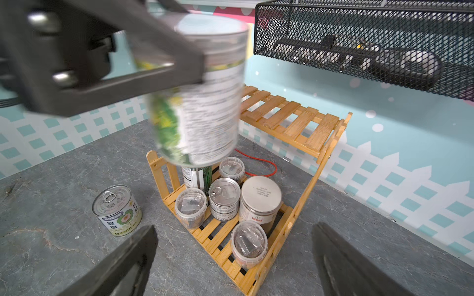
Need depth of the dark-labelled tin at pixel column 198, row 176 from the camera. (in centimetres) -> approximately 39.1 centimetres
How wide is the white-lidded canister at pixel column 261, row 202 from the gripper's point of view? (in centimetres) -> approximately 8.1 centimetres
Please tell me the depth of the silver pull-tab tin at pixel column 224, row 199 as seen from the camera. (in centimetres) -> approximately 38.3 centimetres
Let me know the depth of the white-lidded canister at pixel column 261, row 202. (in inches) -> approximately 13.1 inches
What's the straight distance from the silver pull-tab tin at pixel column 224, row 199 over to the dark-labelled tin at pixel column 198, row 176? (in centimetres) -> approximately 7.7 centimetres
